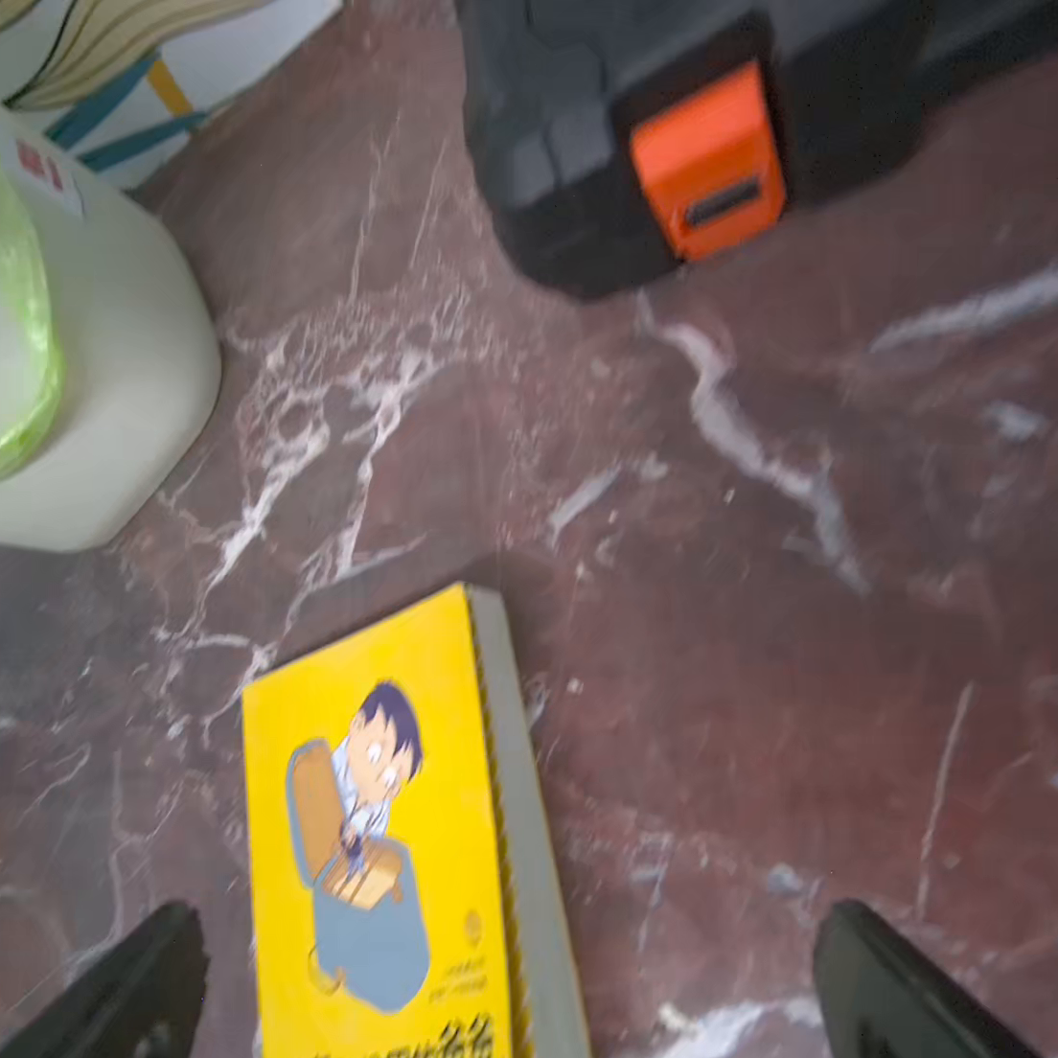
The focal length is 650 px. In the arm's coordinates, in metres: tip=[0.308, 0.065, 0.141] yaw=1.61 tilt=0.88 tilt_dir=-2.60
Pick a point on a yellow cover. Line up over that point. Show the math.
Yellow cover: at (372, 832)
Going straight down, the gripper lands at: (719, 841)
Gap right in the picture ≈ -0.123 m
Gap up in the picture ≈ -0.002 m
Picture right, in the arm's axes = (cos(yaw), sin(yaw)) = (cos(1.61), sin(1.61)) = (-0.039, 0.999)
Picture up, in the arm's axes = (-sin(yaw), cos(yaw)) = (-0.999, -0.039)
Move = gap right · picture right + gap up · picture up = -0.123 · (-0.039, 0.999) + (-0.002) · (-0.999, -0.039) = (0.007, -0.123) m
Target = tip + move = (0.308, 0.065) + (0.007, -0.123) = (0.315, -0.058) m
Distance to move = √(0.007² + (-0.123)²) = 0.123 m
Lined up before moving (within 0.02 m)? 0.123 ≥ 0.02, so no
